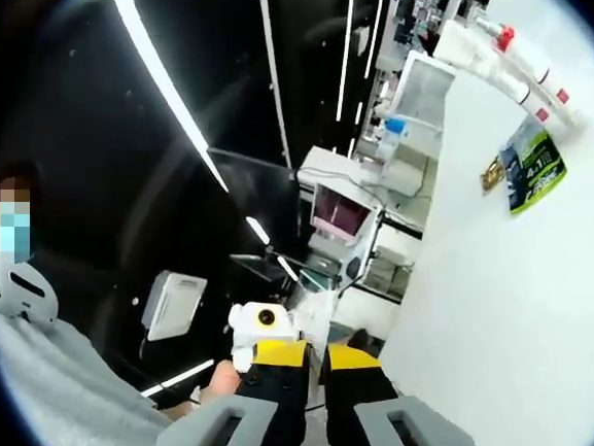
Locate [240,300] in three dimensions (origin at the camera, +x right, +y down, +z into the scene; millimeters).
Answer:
(-1225, 1614, 4315)

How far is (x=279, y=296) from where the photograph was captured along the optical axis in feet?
17.617

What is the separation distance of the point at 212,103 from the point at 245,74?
1.988 ft

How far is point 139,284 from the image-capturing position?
1944 millimetres

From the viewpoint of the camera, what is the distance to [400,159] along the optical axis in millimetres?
3277

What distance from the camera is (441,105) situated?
33.39 inches

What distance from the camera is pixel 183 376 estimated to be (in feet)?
9.833

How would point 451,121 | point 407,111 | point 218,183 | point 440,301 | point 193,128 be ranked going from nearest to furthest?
point 440,301 < point 451,121 < point 407,111 < point 193,128 < point 218,183

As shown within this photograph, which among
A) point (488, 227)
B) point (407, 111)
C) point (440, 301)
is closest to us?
point (488, 227)

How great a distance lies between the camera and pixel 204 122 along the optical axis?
6.935 feet

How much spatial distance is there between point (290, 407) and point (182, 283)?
268.2 centimetres

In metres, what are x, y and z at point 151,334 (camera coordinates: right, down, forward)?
(-1.759, 1.245, 1.906)

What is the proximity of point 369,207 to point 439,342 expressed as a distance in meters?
0.535

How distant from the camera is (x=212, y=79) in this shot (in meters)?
1.886

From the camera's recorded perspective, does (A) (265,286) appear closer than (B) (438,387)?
No

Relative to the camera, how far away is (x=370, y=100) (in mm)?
5305

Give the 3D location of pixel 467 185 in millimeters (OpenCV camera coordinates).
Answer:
(355, -89, 351)

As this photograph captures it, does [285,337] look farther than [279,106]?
No

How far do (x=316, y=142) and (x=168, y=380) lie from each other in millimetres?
5930

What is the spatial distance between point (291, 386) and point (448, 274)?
374 millimetres

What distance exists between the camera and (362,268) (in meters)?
0.622

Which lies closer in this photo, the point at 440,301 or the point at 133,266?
the point at 440,301

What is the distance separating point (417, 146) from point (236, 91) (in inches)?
95.61
